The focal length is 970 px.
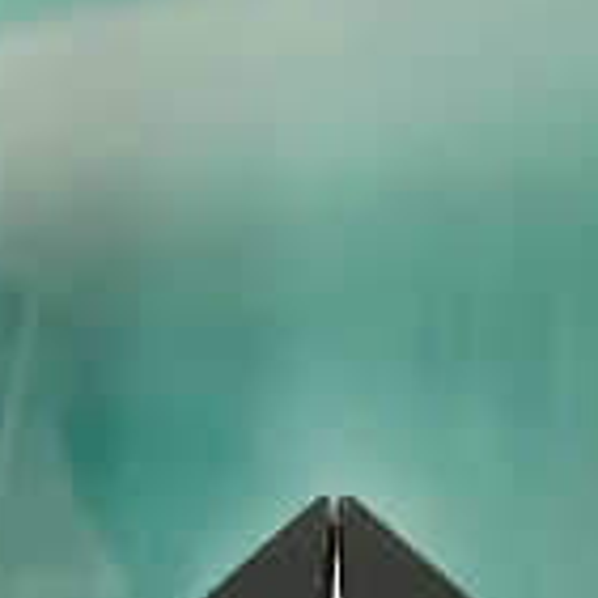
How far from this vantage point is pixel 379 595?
12.5 cm

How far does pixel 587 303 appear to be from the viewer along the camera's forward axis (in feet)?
1.631

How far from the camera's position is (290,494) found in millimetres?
524

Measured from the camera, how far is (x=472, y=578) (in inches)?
18.81

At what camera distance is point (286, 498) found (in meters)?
0.524
